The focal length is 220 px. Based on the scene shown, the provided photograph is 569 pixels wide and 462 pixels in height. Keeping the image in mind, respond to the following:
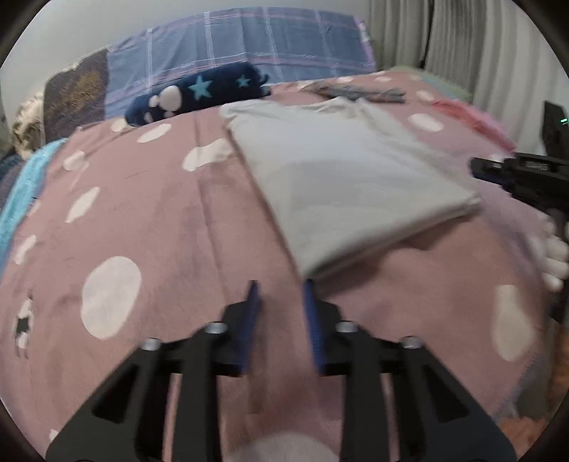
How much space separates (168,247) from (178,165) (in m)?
0.12

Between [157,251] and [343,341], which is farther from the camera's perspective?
[157,251]

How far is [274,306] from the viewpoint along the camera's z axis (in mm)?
122

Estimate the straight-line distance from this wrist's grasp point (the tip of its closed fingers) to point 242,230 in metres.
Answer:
0.05

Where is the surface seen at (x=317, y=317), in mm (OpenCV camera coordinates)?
(16, 39, 91)

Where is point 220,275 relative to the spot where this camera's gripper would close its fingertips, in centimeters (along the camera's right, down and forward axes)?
(-4.0, -0.6, 0.6)

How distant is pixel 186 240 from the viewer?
153mm

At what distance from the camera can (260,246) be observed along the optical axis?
150mm

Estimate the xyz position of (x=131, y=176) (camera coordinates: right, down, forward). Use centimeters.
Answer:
(-19.1, -6.8, 22.3)

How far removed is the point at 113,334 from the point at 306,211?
15.9cm

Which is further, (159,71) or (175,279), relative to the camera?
(159,71)

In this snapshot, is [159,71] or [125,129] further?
[159,71]

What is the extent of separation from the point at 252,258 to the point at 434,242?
147mm

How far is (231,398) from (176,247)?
0.11 metres

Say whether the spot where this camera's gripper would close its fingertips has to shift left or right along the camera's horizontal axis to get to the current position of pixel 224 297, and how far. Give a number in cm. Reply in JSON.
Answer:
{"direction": "left", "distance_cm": 3.5}

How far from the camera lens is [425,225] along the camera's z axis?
14.7 centimetres

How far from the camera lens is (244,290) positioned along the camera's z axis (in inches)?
5.10

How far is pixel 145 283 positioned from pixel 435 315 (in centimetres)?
19.9

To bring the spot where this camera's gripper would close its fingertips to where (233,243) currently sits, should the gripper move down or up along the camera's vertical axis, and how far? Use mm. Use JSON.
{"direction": "up", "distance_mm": 26}

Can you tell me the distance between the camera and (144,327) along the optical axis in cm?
11.0

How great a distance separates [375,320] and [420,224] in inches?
3.27

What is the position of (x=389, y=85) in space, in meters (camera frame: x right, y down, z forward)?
(0.412, -0.553, 0.621)

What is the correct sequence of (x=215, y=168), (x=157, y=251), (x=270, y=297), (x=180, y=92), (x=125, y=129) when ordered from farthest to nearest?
(x=125, y=129) > (x=180, y=92) > (x=215, y=168) > (x=157, y=251) > (x=270, y=297)

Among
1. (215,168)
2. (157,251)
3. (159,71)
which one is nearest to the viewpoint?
(157,251)

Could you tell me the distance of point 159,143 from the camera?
0.937 feet

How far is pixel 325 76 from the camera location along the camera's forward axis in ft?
2.94

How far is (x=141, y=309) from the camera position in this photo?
0.385ft
